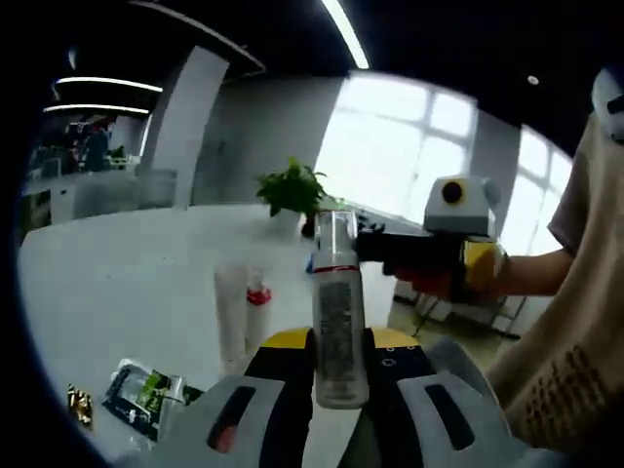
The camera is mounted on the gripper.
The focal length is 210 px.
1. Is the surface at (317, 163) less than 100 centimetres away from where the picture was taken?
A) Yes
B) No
B
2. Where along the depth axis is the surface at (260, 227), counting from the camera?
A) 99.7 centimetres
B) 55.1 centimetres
A
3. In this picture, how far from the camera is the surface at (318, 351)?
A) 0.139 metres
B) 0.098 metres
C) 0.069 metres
B
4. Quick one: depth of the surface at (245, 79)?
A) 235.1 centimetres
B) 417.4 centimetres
A
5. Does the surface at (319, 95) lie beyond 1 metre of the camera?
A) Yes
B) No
A
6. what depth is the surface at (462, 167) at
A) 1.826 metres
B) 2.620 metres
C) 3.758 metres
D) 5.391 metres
A
